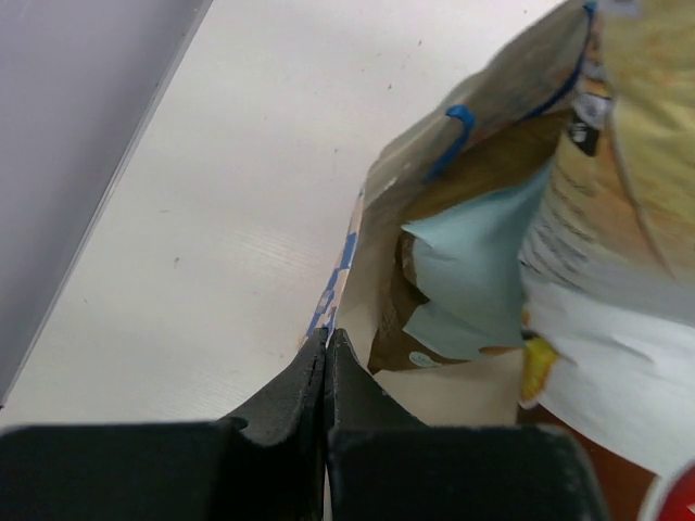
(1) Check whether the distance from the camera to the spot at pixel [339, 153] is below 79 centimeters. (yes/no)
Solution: Yes
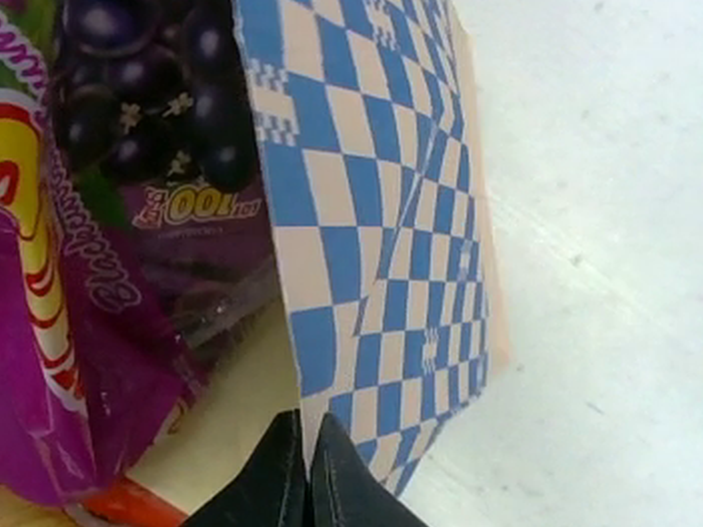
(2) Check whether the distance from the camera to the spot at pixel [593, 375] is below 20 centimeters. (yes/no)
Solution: No
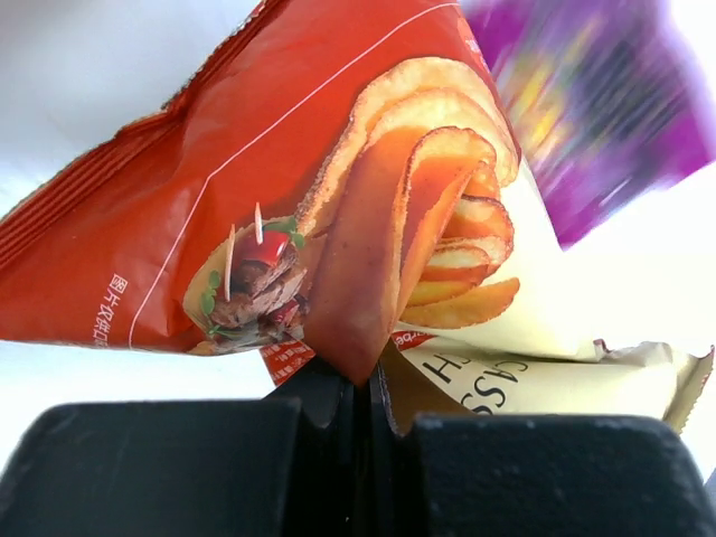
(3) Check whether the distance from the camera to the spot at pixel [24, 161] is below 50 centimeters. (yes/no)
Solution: Yes
